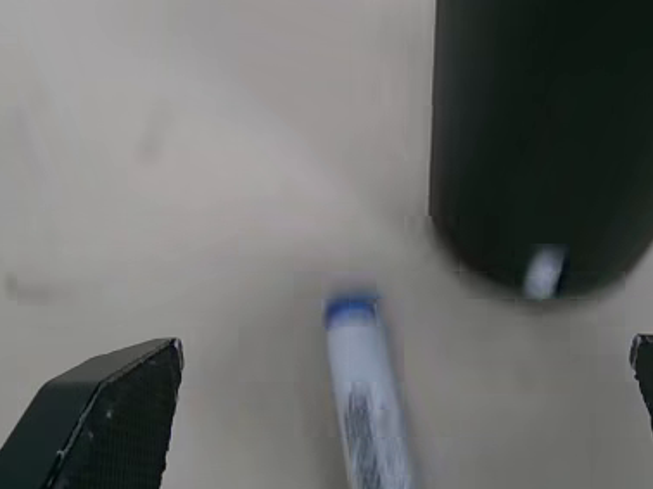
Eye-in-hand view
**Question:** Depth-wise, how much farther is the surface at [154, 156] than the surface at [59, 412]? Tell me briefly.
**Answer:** How much farther the surface at [154, 156] is than the surface at [59, 412] from the camera: 132mm.

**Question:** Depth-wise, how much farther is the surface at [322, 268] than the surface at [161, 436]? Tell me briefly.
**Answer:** How much farther the surface at [322, 268] is than the surface at [161, 436] from the camera: 83mm.

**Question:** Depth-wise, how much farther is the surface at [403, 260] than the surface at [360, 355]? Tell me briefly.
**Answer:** How much farther the surface at [403, 260] is than the surface at [360, 355] from the camera: 27mm.

